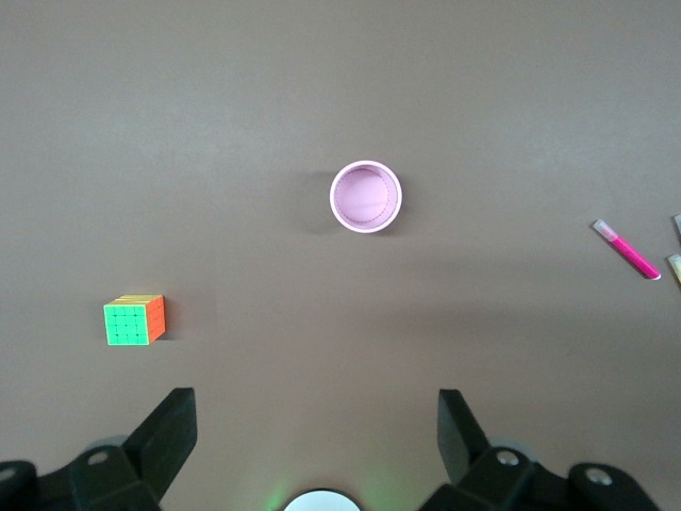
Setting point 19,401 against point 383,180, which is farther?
point 19,401

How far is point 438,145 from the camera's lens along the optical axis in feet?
1.970

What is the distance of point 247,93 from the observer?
23.06 inches

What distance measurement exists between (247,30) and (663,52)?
1.926 feet

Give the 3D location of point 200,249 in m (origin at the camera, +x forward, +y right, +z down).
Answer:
(0.623, -0.216, -0.016)

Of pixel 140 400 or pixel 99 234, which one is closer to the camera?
pixel 99 234

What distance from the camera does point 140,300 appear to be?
59.7 cm

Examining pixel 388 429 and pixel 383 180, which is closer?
pixel 383 180

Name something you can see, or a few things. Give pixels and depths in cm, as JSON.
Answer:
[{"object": "pink marker", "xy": [627, 251], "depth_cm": 62.2}, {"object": "pink cup", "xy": [365, 197], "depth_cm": 61.0}]

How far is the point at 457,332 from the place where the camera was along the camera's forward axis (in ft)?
2.124

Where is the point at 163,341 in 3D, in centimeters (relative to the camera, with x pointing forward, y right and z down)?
(64.7, -28.4, 12.8)

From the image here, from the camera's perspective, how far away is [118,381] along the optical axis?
2.159 ft

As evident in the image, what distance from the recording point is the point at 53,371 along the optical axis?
65.4cm

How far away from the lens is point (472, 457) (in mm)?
114

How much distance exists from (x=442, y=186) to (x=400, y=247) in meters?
0.108

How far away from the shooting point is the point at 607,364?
2.160ft

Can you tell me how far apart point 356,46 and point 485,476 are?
1.949 ft

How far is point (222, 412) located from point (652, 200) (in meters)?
0.745
